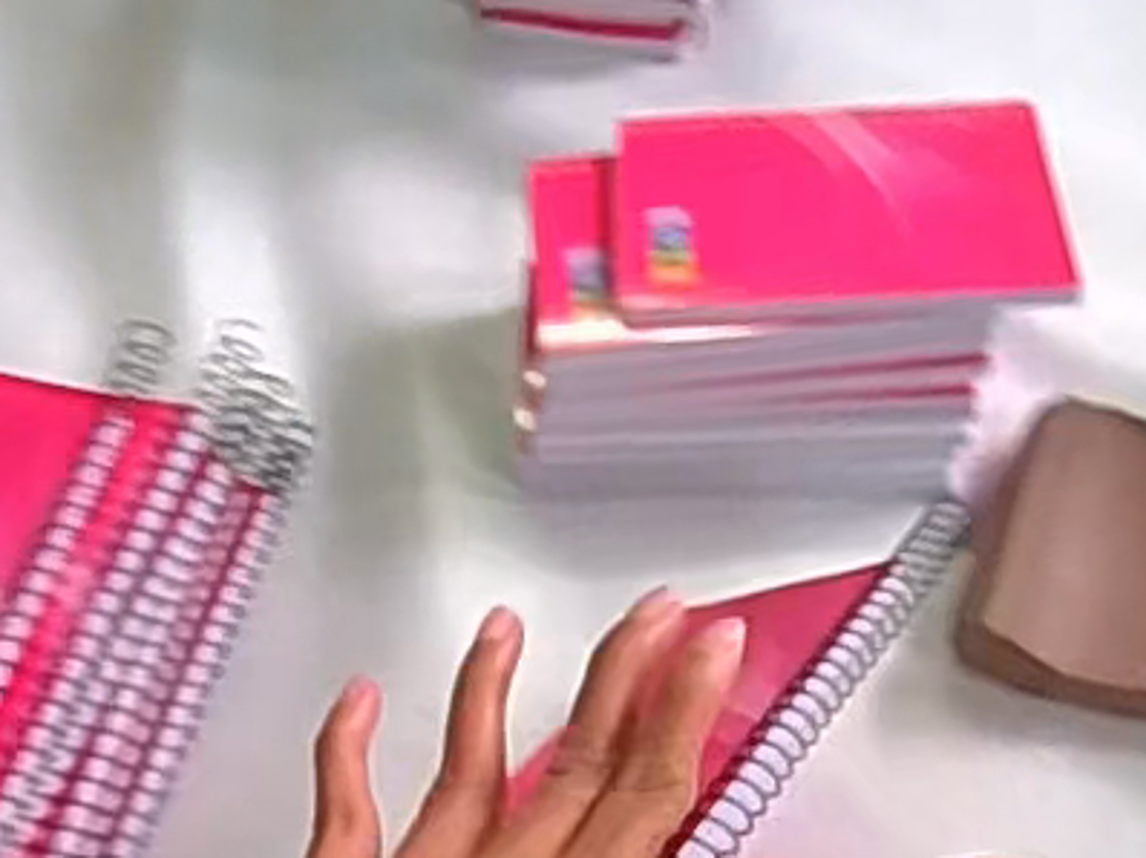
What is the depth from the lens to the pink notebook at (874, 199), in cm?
49.6
